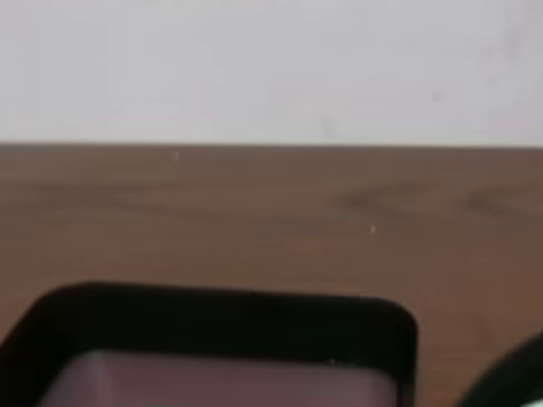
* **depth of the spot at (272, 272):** 0.453m
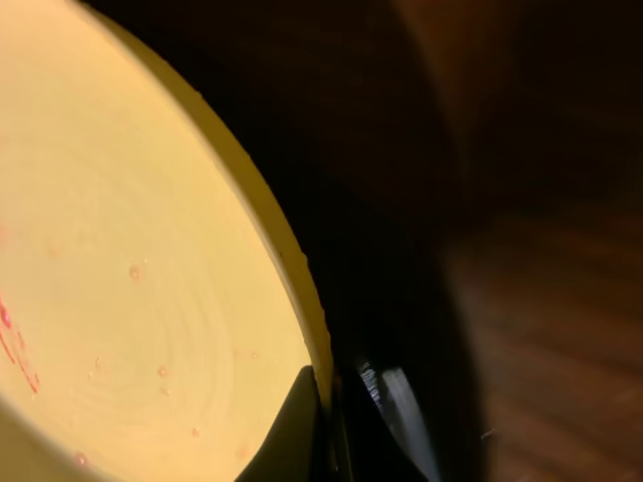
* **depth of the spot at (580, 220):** 0.099m
